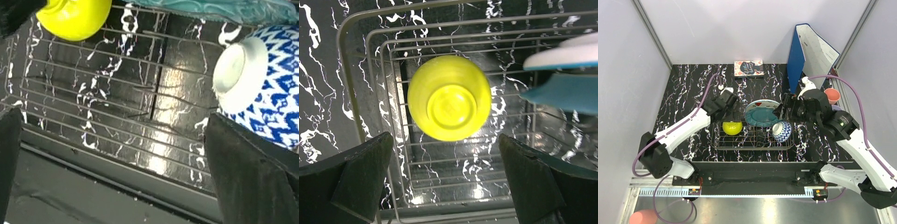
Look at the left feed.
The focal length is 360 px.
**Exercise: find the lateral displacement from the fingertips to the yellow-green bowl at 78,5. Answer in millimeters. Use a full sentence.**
I need to move sideways to line up with the yellow-green bowl at 78,5, and the move is 39 mm left.

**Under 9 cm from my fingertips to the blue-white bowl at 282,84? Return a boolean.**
False

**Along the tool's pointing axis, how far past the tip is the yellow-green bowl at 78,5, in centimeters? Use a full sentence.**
The remaining forward travel before the fingers are even with the yellow-green bowl at 78,5 is 25.7 cm.

